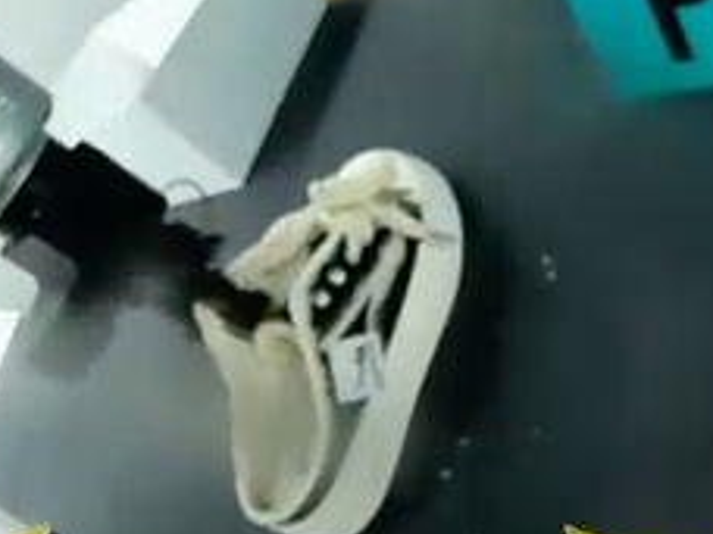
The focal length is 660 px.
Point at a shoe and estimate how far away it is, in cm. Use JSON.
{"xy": [354, 273], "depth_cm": 36.6}
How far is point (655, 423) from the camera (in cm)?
28.2
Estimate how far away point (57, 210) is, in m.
0.31
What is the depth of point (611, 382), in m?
0.31
